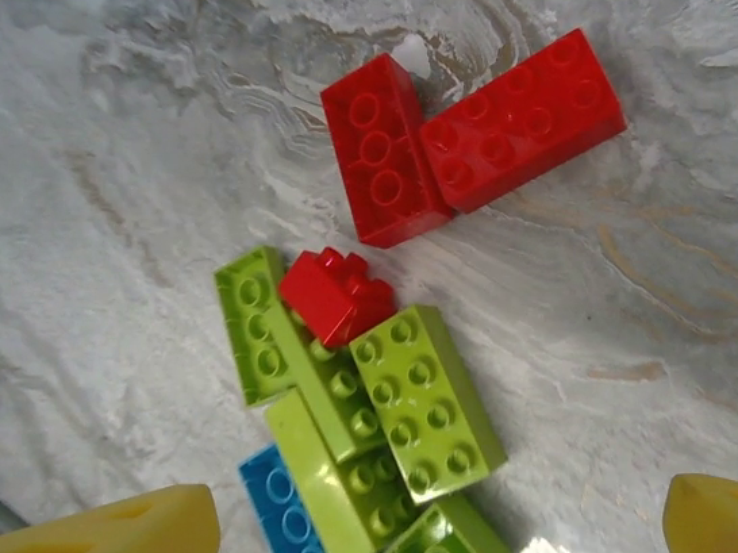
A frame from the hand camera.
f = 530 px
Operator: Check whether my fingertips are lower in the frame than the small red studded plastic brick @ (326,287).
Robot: yes
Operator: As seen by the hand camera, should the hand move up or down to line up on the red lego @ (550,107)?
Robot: up
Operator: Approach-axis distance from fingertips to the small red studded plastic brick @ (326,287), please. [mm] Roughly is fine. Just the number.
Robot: 105
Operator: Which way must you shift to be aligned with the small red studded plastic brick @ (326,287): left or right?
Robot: left
